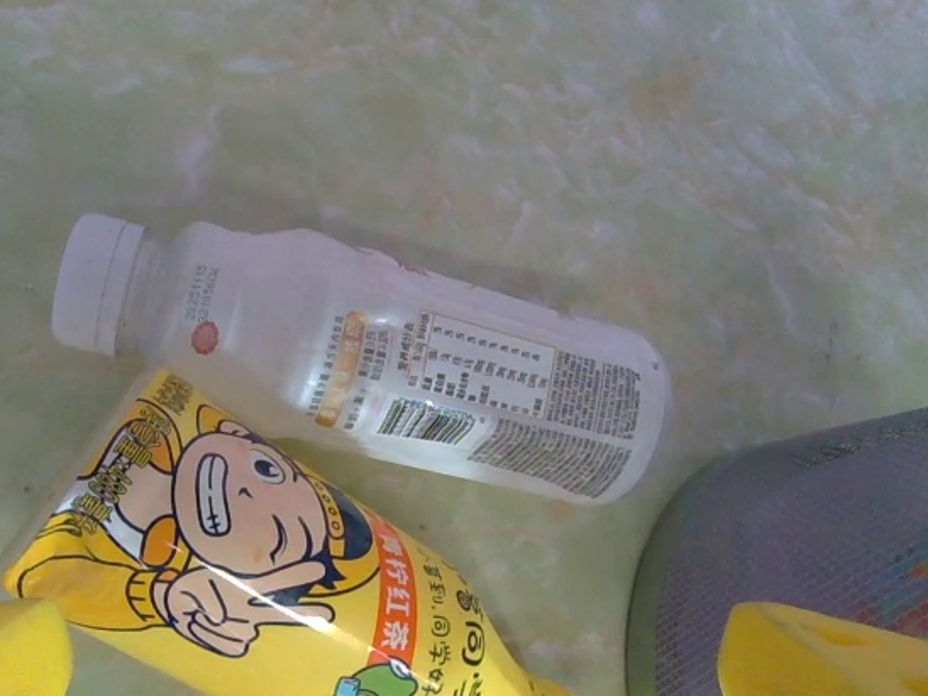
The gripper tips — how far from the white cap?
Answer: About 5.5in.
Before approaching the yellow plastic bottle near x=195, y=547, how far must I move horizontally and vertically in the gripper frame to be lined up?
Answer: Left by 1.8in, then down by 1.4in.
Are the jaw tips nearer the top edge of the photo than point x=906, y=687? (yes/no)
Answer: Yes.
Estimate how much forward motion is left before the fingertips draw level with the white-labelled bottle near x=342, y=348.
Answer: About 4.0in.
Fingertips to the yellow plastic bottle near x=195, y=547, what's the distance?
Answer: About 2.9in.
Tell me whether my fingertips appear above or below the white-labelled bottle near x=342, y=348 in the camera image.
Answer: Below.
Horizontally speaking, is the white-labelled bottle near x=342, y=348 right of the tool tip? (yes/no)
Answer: No.
